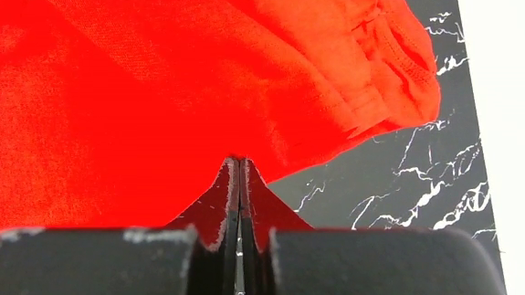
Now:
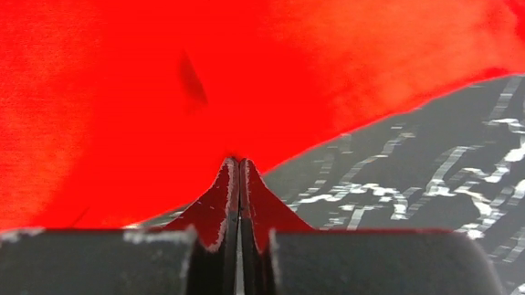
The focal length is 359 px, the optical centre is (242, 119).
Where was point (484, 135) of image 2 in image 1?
[395, 178]
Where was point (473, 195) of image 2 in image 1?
hidden
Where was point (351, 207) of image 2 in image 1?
hidden
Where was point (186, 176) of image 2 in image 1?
hidden
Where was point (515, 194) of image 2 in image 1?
hidden
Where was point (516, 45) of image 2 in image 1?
[402, 101]
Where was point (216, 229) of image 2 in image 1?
on the gripper
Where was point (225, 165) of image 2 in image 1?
on the gripper
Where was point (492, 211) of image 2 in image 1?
hidden
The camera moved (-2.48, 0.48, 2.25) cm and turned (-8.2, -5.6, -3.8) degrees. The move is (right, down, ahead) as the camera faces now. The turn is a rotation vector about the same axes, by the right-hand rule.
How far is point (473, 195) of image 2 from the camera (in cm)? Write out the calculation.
Same point in image 1: hidden, so can't triangulate
Estimated depth ≈ 25.8 cm
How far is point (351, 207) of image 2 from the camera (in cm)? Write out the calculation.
Same point in image 1: hidden, so can't triangulate
Estimated depth ≈ 21.5 cm
